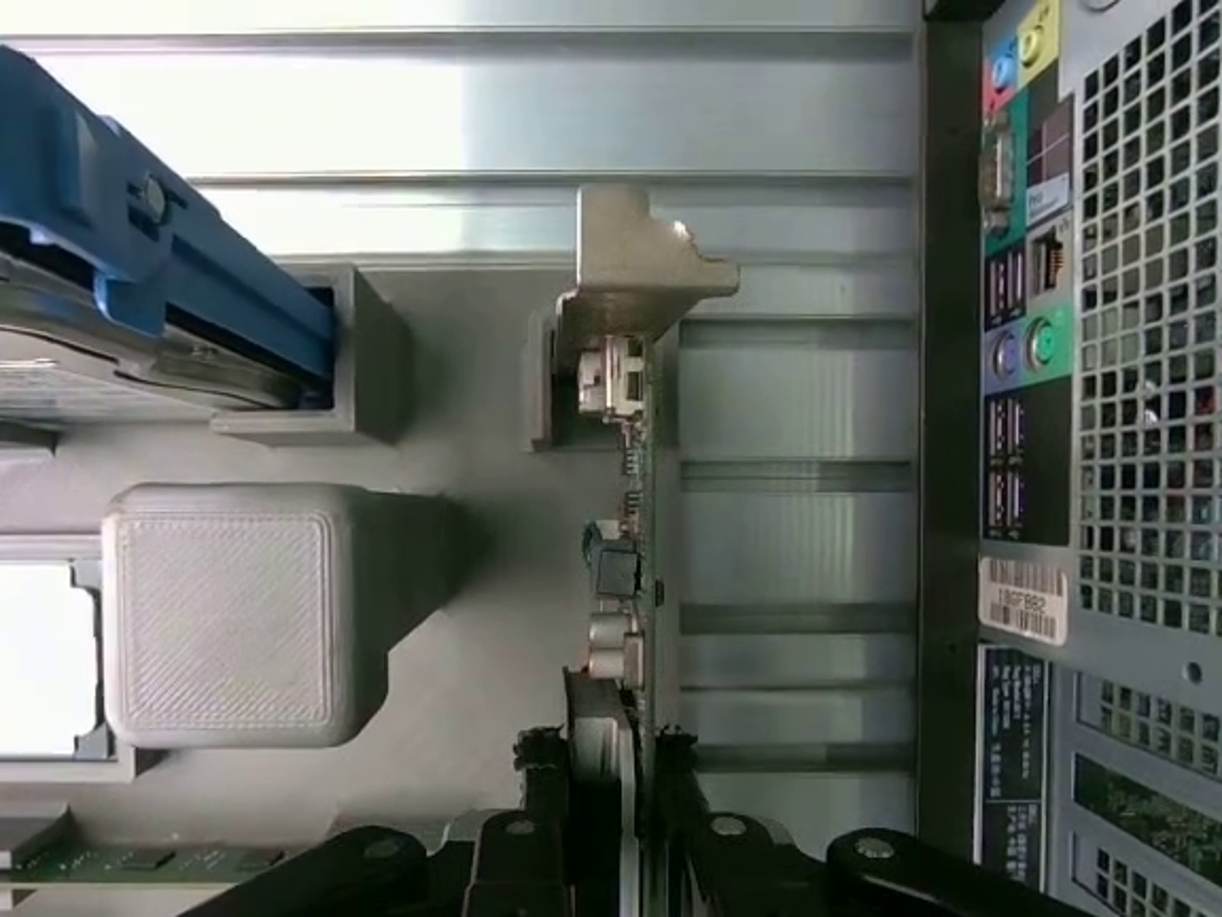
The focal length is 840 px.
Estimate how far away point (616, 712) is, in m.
0.144
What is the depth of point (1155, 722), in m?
0.181
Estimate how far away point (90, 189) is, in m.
0.088
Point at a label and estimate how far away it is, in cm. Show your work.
Location: (1021, 599)
Edges: (1018, 636), (1027, 562)
Size in pixels = √((1027 - 1018)² + (636 - 562)²) = 75 px
True size ≈ 1.8 cm
Depth = focal length × true size / size in pixels = 840 × 1.8 / 75 = 20.2 cm
